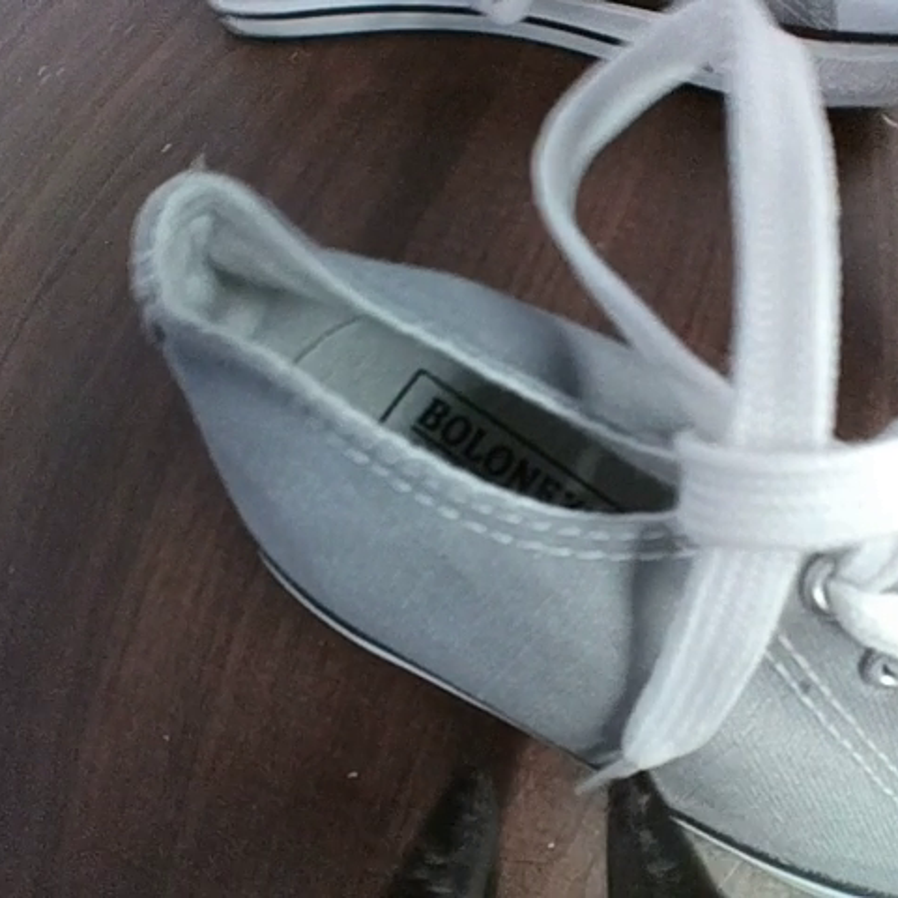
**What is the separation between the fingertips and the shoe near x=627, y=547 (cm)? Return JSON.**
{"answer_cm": 4.9}

